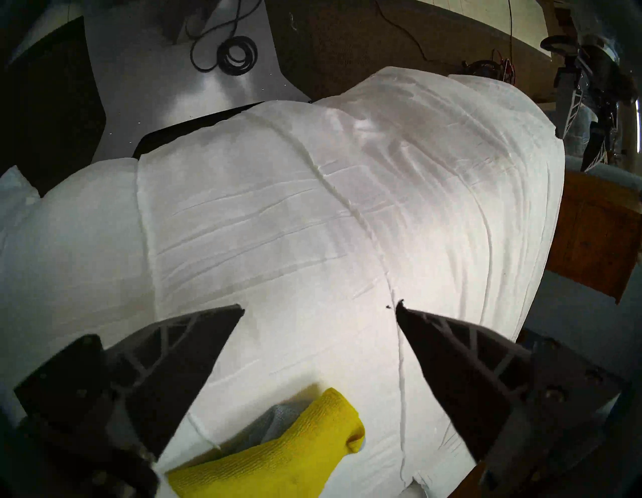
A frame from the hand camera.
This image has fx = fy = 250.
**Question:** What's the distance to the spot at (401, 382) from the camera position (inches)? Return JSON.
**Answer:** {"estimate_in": 12.3}

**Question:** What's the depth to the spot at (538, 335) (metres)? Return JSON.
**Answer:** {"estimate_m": 2.054}

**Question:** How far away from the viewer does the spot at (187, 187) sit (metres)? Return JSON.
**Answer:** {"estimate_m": 0.274}

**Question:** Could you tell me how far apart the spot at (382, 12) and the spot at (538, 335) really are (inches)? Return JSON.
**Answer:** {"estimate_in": 117.4}

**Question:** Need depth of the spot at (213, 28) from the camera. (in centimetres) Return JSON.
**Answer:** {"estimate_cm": 58.3}

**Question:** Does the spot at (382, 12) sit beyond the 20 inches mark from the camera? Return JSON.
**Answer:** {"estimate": true}

